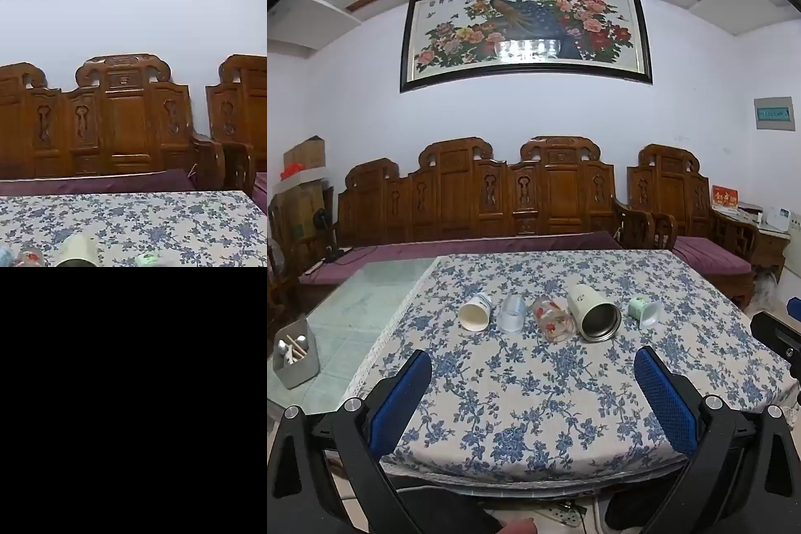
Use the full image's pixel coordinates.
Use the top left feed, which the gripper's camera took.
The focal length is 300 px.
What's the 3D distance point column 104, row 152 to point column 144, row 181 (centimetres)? Close to 30.2 centimetres.
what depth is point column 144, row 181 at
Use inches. 56.9 inches or so.
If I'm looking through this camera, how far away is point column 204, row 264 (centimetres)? Roughly 54.9 centimetres from the viewpoint.
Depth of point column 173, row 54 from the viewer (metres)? It's about 1.665 metres away.
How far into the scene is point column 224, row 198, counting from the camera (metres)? 0.913 metres.
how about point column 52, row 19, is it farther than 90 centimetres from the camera yes
